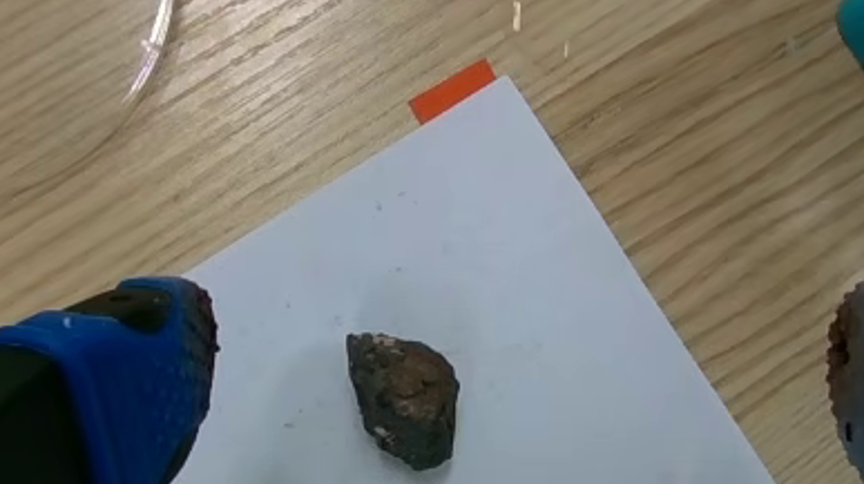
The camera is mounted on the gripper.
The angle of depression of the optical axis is 79 deg.
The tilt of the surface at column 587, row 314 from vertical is 90 deg.
